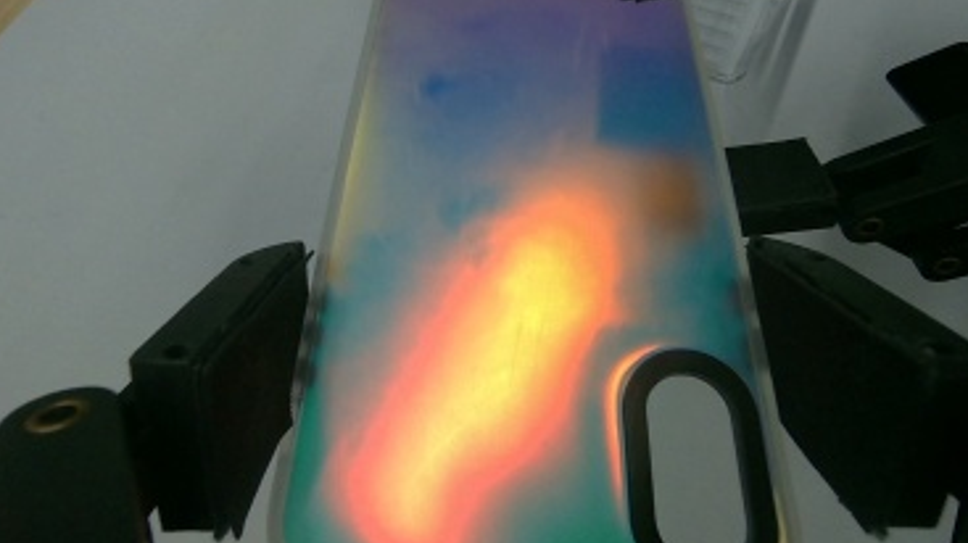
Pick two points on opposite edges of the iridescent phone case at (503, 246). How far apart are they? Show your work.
Physical size ≈ 6.2 cm
Edges: (322, 249), (731, 244)
Size in pixels = √((731 − 322)² + (249 − 244)²) = 409 px
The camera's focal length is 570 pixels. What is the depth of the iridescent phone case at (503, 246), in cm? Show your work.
Distance = focal length × physical size / size in pixels = 570 × 6.2 / 409 = 8.6 cm
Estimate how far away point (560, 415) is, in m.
0.076
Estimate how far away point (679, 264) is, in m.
0.084
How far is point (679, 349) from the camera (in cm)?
7.9
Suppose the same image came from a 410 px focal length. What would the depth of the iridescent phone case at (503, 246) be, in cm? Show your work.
Distance = focal length × physical size / size in pixels = 410 × 6.2 / 409 = 6.2 cm
